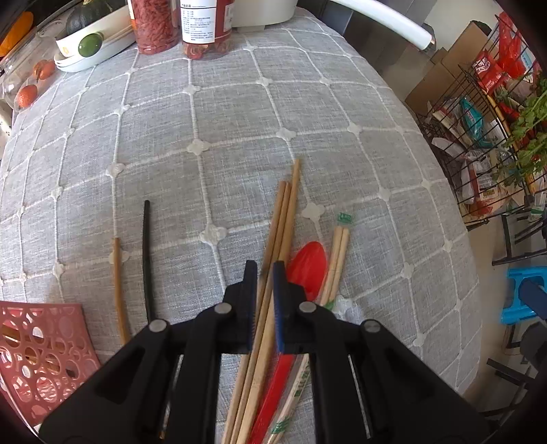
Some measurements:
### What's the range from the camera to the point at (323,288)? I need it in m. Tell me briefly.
Along the camera's viewing axis, the point at (323,288) is 0.13m out.

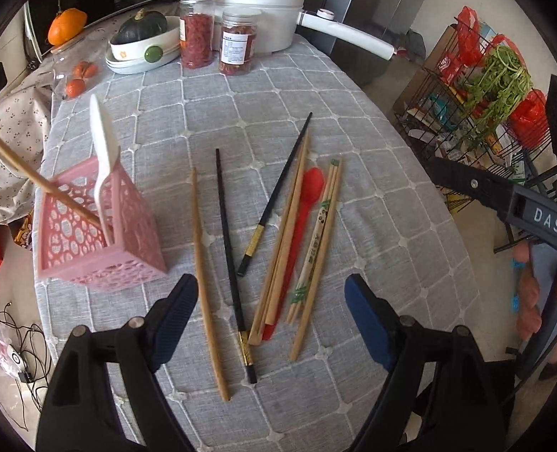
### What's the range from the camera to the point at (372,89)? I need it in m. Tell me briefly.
Along the camera's viewing axis, the point at (372,89) is 0.92m out.

